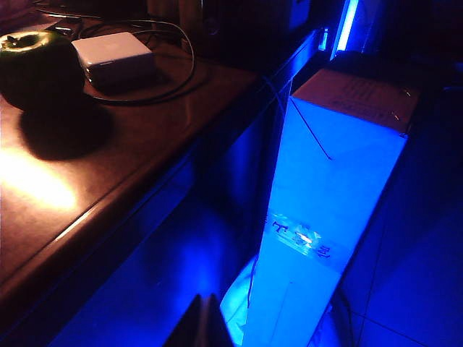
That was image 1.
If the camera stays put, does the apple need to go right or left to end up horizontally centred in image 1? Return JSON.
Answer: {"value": "right"}
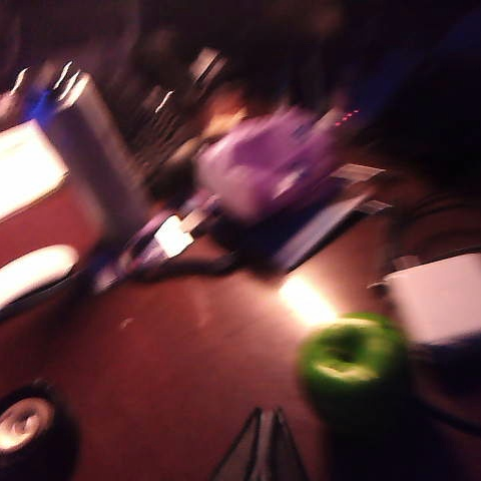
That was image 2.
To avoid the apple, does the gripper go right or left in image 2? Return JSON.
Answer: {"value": "left"}
